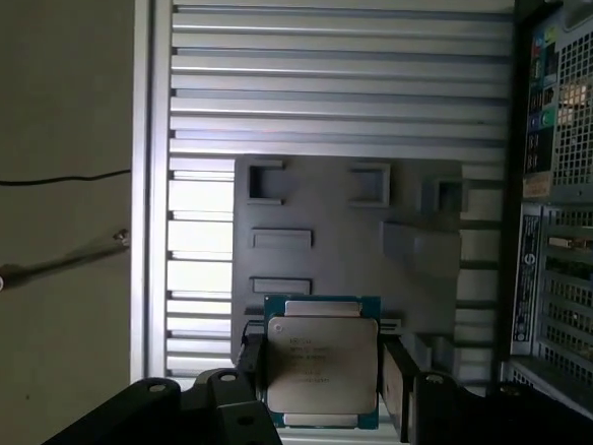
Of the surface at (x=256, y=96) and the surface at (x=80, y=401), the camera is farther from the surface at (x=80, y=401).
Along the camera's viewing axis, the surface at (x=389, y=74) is 38.6 centimeters out.
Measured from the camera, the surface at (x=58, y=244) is 121.4 centimeters away.
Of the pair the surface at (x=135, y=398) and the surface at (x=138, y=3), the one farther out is the surface at (x=138, y=3).
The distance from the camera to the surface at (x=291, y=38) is 38.5 centimeters.
